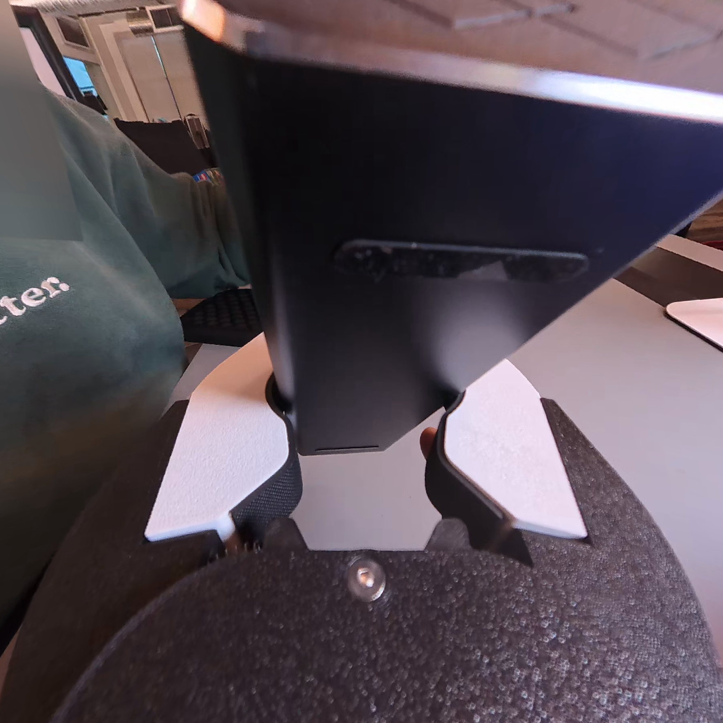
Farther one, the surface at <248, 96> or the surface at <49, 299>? surface at <49, 299>
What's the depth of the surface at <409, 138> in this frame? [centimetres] 3.2
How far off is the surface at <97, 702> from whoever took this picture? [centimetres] 4.1
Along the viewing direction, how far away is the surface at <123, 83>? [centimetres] 466.8
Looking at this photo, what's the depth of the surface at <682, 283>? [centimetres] 41.2
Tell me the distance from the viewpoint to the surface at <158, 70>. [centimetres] 455.0
